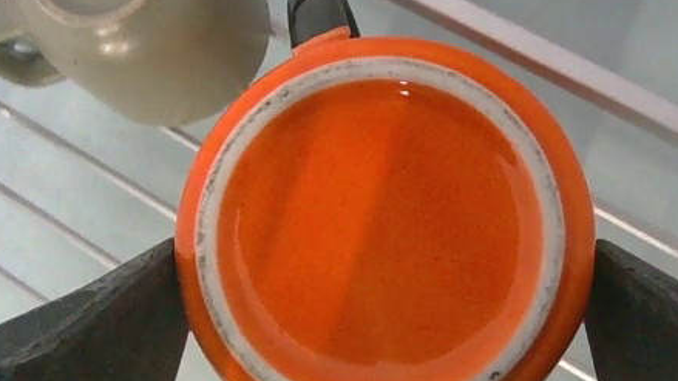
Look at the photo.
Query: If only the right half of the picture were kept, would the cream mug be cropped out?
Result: Yes
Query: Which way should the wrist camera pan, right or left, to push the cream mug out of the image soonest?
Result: Right
